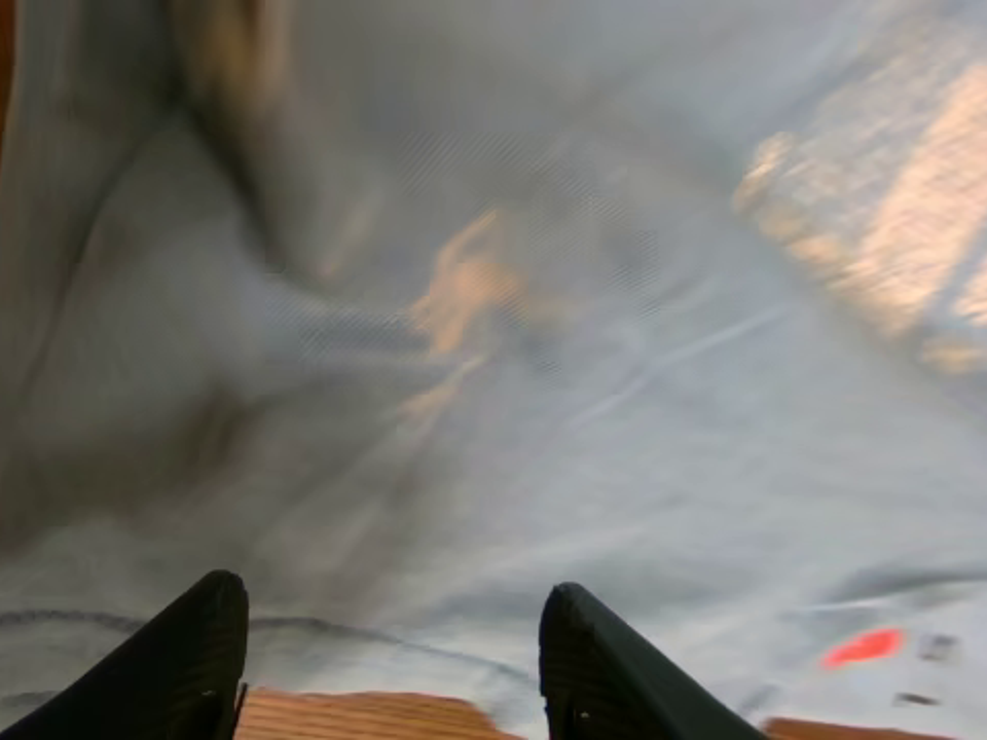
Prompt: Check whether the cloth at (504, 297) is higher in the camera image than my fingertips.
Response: yes

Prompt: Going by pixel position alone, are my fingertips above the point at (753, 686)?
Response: yes

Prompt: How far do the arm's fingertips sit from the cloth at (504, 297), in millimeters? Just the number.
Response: 59

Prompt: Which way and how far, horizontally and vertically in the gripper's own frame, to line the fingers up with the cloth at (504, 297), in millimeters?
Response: 20 to the right, 30 up

